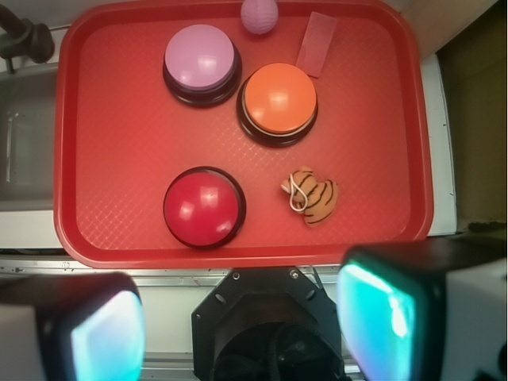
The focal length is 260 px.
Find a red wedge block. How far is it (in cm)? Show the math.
Location: (315, 44)
Endpoints: (302, 40), (329, 48)
Apparent size = √((329 − 302)² + (48 − 40)²) = 28 px
Actual size ≈ 3.0 cm
Depth = focal length × actual size ÷ apparent size = 260 × 3.0 ÷ 28 = 27.9 cm
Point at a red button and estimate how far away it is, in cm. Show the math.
Location: (204, 206)
Endpoints: (204, 167), (204, 248)
Apparent size = 248 − 167 = 81 px
Actual size ≈ 8.2 cm
Depth = focal length × actual size ÷ apparent size = 260 × 8.2 ÷ 81 = 26.3 cm
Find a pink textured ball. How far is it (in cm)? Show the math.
Location: (260, 13)
Endpoints: (241, 17), (278, 17)
Apparent size = 278 − 241 = 37 px
Actual size ≈ 3.9 cm
Depth = focal length × actual size ÷ apparent size = 260 × 3.9 ÷ 37 = 27.4 cm
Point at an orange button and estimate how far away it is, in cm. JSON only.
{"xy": [279, 100], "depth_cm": 24.7}
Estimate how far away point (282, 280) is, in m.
0.264
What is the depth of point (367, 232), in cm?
27.8
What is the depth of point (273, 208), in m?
0.280
